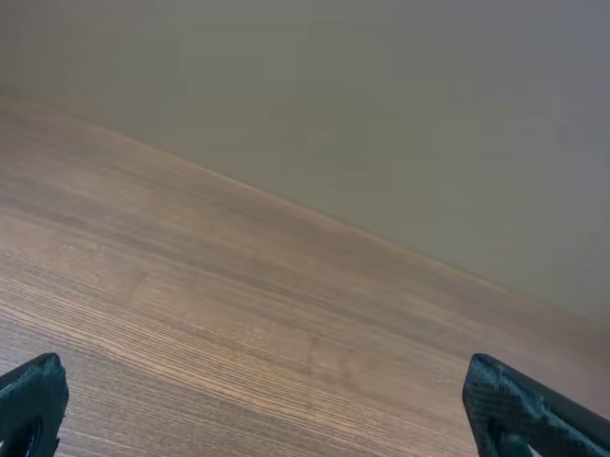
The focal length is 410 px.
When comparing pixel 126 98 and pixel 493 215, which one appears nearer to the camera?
pixel 126 98

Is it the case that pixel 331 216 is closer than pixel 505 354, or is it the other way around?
pixel 505 354

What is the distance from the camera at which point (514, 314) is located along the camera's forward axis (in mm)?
630

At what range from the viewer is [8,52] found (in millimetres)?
542

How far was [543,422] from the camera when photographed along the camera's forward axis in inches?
2.87

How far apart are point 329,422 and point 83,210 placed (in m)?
0.310

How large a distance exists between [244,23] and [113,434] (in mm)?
482

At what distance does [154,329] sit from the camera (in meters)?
0.317

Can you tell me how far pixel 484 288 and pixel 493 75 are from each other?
12.48 inches

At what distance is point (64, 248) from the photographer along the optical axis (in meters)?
0.347

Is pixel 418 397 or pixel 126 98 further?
pixel 126 98

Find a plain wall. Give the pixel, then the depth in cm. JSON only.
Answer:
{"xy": [371, 103], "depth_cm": 56.6}

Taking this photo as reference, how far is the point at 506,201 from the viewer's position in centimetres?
62.7

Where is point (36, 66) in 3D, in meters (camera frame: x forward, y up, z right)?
(0.552, 0.231, -0.382)

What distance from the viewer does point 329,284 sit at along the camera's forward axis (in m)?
0.484

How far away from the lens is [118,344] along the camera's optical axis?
0.289 meters

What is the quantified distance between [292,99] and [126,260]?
32.2 centimetres

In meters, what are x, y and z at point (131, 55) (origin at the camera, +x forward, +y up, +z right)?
(0.542, 0.237, -0.237)
